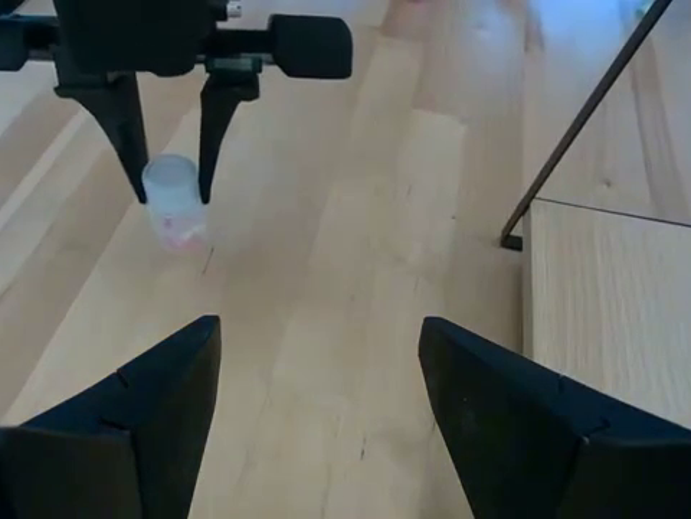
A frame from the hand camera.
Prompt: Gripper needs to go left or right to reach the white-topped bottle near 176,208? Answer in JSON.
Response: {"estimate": "left"}

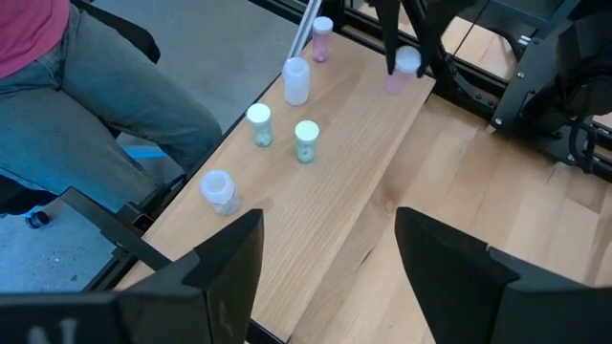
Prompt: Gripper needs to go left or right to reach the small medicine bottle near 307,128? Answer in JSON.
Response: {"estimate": "left"}

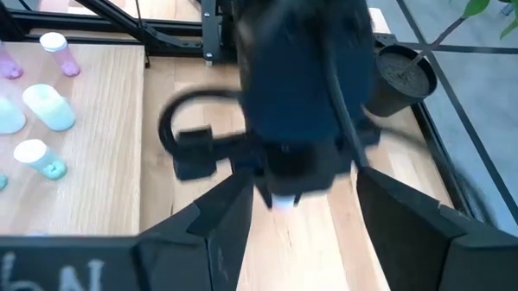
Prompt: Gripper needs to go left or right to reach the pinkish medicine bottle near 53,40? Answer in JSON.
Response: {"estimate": "left"}

